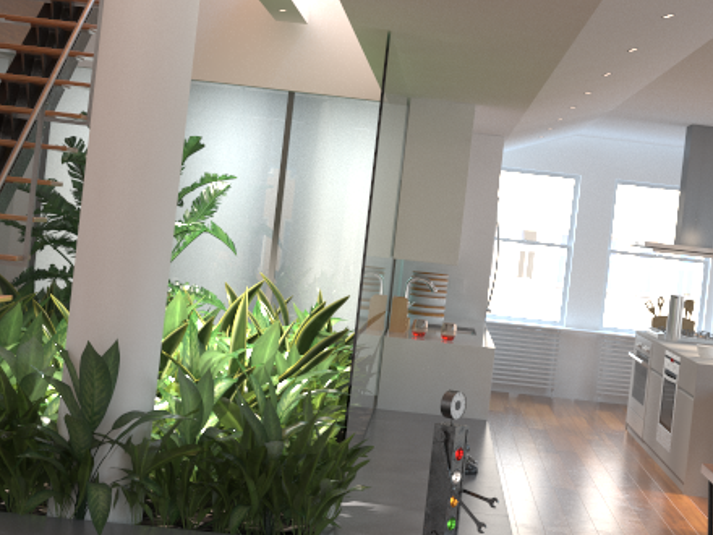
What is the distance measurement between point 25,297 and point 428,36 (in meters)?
2.45

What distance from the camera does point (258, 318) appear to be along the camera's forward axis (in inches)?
321

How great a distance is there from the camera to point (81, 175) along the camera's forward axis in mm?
8551

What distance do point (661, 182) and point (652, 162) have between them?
0.21 meters

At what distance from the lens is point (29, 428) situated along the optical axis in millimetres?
5019

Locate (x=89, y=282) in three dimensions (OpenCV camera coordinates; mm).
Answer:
(-912, 51, 5114)

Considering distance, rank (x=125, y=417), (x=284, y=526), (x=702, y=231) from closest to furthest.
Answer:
(x=125, y=417) < (x=284, y=526) < (x=702, y=231)

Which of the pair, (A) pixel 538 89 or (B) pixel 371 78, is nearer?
(A) pixel 538 89

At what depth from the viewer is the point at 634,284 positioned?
45.3 ft

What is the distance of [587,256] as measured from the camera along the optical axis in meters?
13.7

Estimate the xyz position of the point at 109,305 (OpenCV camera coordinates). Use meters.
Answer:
(-0.84, 0.13, 5.10)

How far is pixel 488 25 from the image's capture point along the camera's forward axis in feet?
17.4

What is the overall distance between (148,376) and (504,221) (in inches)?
355

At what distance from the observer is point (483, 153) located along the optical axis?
36.6 feet

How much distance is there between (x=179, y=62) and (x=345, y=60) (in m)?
4.24

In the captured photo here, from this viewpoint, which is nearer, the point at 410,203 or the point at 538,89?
the point at 538,89

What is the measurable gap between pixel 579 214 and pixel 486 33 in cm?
836

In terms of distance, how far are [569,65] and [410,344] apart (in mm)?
2794

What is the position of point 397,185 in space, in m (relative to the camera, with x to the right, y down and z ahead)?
(0.24, -0.48, 8.44)

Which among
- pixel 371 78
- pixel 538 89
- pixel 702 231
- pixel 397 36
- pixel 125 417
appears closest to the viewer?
pixel 125 417

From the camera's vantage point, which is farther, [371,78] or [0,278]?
[371,78]

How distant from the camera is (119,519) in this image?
5.16 meters

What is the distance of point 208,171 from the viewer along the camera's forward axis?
31.0 ft
